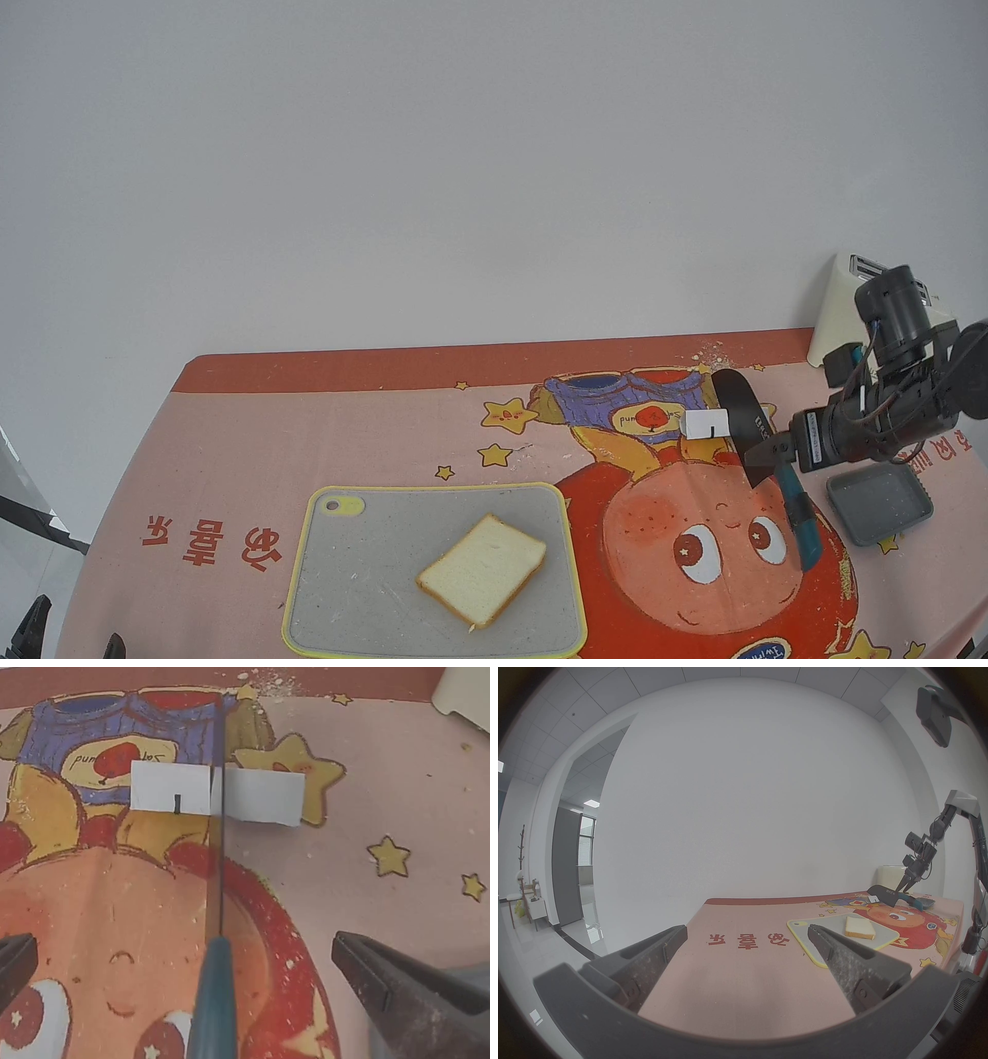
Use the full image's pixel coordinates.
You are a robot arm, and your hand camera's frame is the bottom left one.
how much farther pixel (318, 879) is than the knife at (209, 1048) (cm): 9
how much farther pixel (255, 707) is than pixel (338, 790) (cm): 3
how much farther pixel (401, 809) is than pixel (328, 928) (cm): 3
